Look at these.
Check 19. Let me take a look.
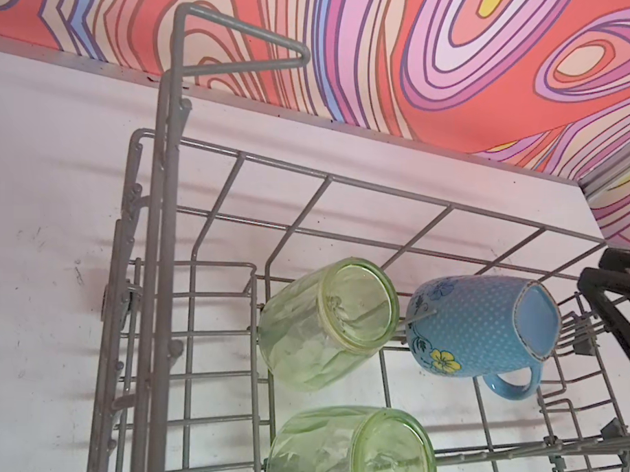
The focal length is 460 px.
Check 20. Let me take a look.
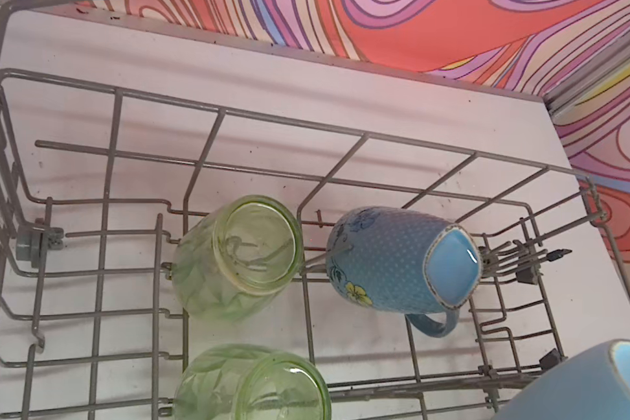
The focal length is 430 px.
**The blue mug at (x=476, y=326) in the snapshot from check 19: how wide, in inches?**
3.1 inches.

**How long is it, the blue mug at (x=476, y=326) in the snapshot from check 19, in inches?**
4.6 inches.

